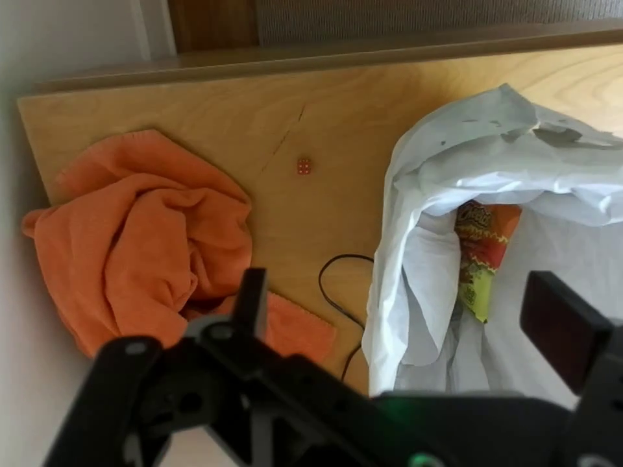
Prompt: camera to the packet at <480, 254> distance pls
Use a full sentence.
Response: The distance from the camera to the packet at <480, 254> is 0.480 metres.

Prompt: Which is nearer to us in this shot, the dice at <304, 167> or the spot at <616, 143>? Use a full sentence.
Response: Comparing the dice at <304, 167> and the spot at <616, 143>, the smaller distance from the camera belongs to the spot at <616, 143>.

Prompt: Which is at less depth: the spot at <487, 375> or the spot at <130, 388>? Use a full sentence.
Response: Of the spot at <487, 375> and the spot at <130, 388>, the camera is closer to the spot at <130, 388>.

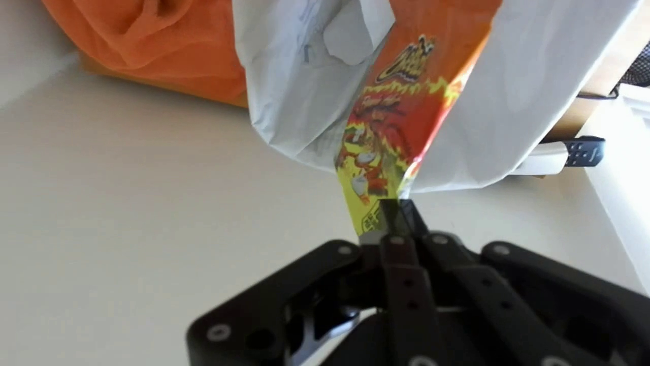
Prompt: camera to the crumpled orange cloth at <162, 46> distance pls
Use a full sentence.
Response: The distance from the camera to the crumpled orange cloth at <162, 46> is 0.456 metres.

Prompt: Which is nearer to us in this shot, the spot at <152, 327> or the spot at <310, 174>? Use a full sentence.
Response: Comparing the spot at <152, 327> and the spot at <310, 174>, the smaller distance from the camera belongs to the spot at <152, 327>.

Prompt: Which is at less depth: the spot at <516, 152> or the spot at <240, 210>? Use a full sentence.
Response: Of the spot at <516, 152> and the spot at <240, 210>, the camera is closer to the spot at <516, 152>.

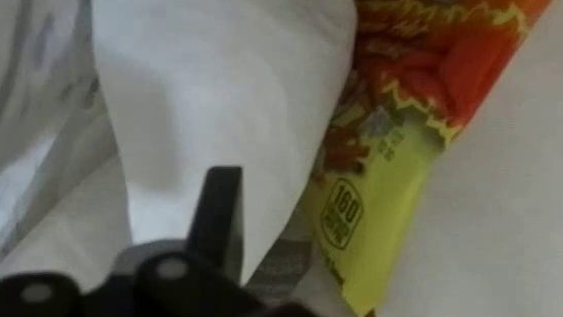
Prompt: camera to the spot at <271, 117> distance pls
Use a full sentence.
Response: The distance from the camera to the spot at <271, 117> is 0.198 metres.

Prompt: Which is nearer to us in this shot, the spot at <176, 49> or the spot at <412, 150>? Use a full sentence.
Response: Comparing the spot at <176, 49> and the spot at <412, 150>, the smaller distance from the camera belongs to the spot at <176, 49>.

